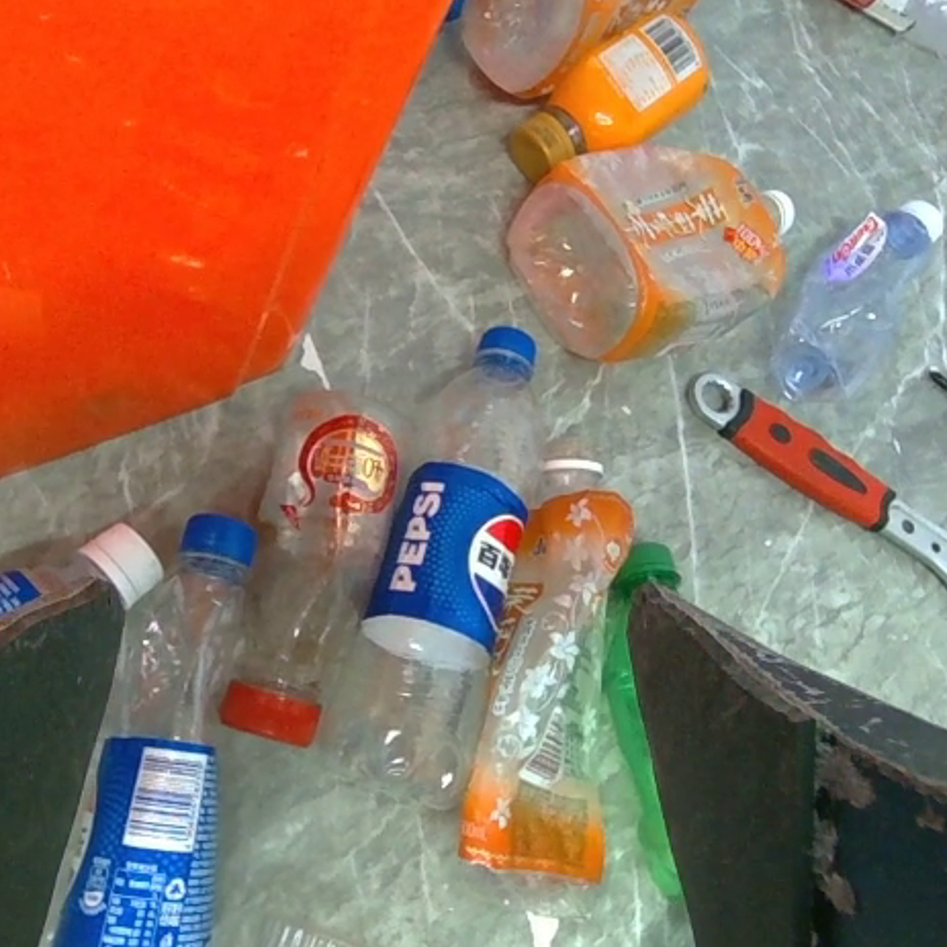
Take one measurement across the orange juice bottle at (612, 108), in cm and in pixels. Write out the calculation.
Physical size ≈ 5.7 cm
Edge pixels: (580, 62), (637, 144)
Size in the image = √((637 - 580)² + (144 - 62)²) = 100 px
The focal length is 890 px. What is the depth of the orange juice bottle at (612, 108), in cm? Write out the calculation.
Depth = focal length × physical size / size in the image = 890 × 5.7 / 100 = 50.7 cm
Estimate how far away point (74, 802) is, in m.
0.130
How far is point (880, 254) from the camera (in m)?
0.557
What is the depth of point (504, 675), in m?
0.368
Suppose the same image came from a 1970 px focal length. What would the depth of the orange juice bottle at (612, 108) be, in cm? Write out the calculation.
Depth = focal length × physical size / size in the image = 1970 × 5.7 / 100 = 112.3 cm
